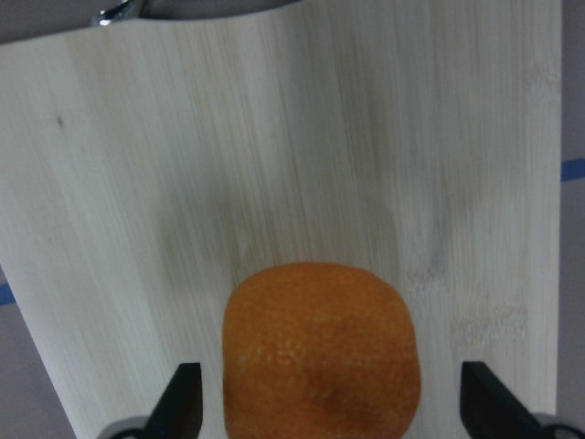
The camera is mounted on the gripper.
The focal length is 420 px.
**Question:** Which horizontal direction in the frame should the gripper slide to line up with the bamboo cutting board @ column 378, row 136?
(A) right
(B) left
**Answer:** (A)

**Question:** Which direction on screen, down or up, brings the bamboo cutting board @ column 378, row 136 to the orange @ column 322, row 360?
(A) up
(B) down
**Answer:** (B)

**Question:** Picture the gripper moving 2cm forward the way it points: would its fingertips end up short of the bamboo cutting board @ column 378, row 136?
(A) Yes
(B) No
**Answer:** (B)

